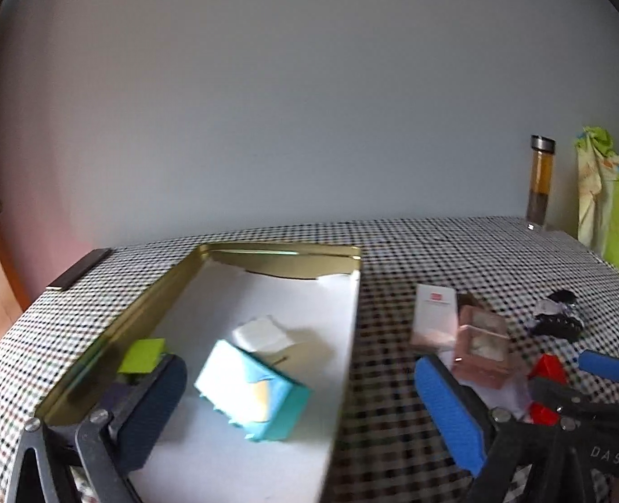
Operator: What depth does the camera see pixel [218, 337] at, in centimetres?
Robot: Roughly 23.2 cm.
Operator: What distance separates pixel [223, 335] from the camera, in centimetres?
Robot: Roughly 23.5 cm.
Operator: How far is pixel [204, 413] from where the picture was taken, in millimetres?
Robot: Roughly 159 mm.
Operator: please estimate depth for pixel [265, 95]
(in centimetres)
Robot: Somewhere near 42.5 cm.
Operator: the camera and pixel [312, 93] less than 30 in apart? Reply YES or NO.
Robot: YES.
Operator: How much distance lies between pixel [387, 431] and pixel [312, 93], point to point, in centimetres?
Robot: Close to 48.7 cm.
